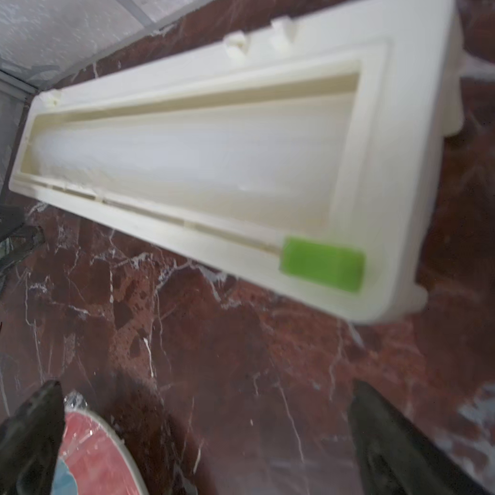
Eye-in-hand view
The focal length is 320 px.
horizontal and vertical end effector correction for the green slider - Right 0.03 meters, then up 0.04 meters.
